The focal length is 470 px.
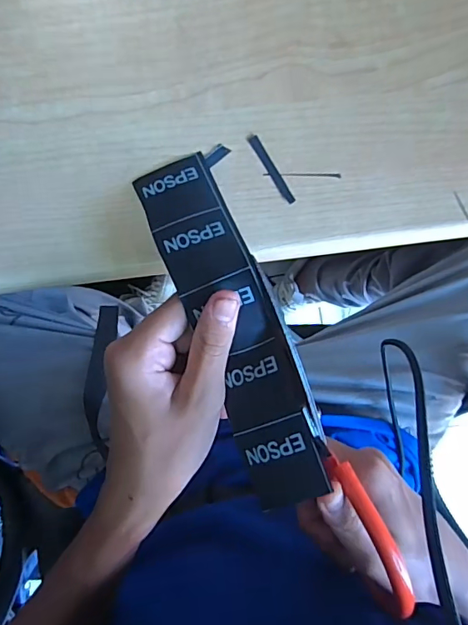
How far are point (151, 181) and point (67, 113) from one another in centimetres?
6.1

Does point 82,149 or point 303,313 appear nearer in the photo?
point 82,149

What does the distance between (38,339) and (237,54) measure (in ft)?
1.241

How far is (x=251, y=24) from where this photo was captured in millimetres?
266

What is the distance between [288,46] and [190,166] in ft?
0.293

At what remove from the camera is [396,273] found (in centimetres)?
69.3

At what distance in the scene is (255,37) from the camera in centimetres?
26.7

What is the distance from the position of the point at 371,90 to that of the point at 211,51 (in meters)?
0.095

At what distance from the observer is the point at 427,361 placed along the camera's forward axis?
51.3cm

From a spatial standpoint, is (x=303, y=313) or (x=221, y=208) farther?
(x=303, y=313)

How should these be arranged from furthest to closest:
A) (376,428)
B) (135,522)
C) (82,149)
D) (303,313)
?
(303,313), (376,428), (82,149), (135,522)

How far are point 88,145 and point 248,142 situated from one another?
3.56 inches

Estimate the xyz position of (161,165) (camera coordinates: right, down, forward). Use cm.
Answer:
(-4.1, -8.3, 26.7)

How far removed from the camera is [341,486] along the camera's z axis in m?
0.242

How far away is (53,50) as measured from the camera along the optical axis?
0.262 meters

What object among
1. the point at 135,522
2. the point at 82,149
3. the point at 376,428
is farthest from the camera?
the point at 376,428

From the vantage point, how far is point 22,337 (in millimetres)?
519

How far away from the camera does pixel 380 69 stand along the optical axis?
274 mm

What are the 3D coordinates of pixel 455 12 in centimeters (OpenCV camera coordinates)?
(12.9, -17.5, 27.6)

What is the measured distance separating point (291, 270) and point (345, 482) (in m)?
0.708

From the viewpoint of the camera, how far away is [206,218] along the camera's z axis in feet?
0.819

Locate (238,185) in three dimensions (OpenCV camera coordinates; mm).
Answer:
(3, -73, 272)

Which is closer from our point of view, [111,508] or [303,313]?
[111,508]
